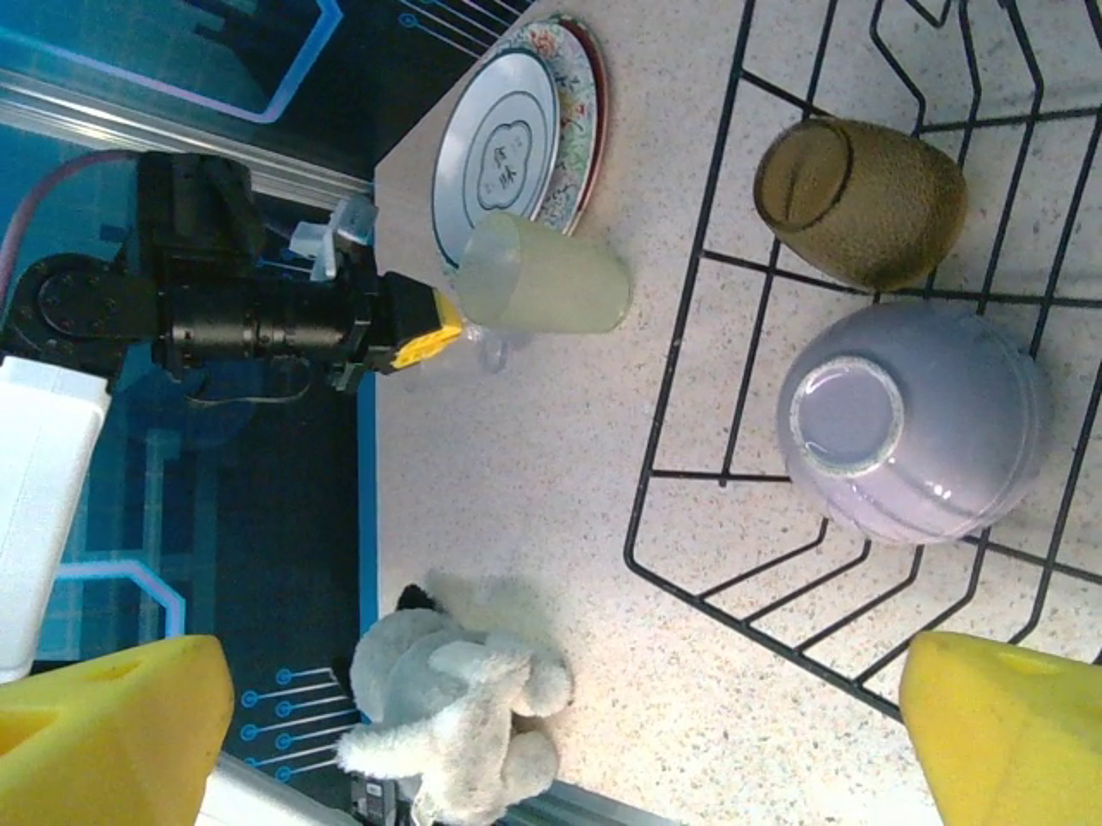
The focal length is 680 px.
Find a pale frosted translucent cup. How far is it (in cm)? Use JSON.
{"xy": [529, 279], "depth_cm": 43.9}
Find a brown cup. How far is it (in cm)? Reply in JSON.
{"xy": [863, 198], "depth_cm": 27.8}
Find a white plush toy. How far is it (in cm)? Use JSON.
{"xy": [438, 687], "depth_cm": 48.9}
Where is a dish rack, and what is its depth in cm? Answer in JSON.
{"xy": [1020, 116], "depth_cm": 31.3}
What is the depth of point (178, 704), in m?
0.082
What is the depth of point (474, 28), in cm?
67.7
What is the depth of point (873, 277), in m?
0.319
